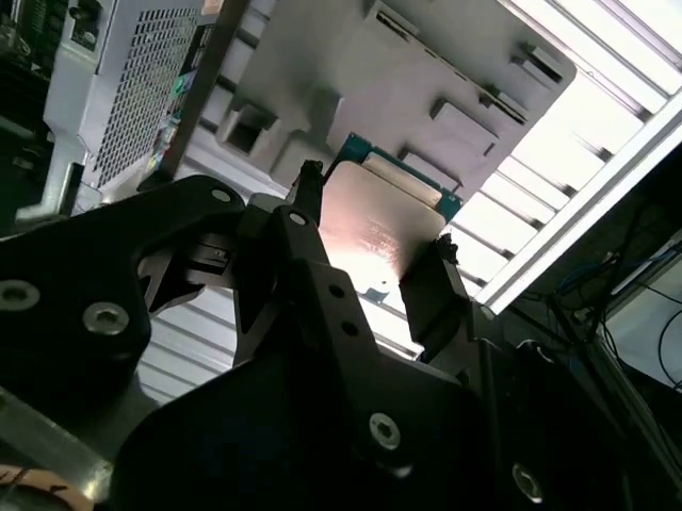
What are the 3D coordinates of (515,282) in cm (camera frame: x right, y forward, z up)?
(17.9, 43.0, -3.0)

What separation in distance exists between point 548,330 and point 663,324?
42.4 cm

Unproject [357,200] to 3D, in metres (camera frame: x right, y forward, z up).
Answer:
(0.006, 0.140, 0.018)

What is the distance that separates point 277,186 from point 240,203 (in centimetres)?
28.6

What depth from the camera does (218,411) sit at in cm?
6.2

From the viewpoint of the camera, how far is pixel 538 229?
0.40 m

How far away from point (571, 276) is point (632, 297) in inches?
6.86

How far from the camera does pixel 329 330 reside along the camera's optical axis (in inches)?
2.92

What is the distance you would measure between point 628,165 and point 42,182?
0.47 m

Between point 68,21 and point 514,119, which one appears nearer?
point 68,21

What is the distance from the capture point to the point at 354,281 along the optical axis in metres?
0.15

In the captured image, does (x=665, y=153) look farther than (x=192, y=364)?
No

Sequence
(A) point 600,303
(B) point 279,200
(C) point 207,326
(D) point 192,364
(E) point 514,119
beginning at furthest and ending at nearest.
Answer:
(A) point 600,303, (D) point 192,364, (C) point 207,326, (E) point 514,119, (B) point 279,200

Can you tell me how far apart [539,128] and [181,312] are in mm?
404

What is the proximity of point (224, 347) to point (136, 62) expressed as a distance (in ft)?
1.17

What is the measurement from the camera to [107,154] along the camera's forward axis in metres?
0.24

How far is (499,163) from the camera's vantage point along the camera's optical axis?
358mm

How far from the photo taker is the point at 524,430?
0.252 feet

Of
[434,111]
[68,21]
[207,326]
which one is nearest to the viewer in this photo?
[68,21]

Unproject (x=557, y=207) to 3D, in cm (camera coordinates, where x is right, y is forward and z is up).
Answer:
(20.0, 38.4, 4.3)

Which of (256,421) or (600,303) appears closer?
(256,421)

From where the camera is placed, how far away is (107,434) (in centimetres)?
5.8

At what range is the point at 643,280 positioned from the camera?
1.24 metres
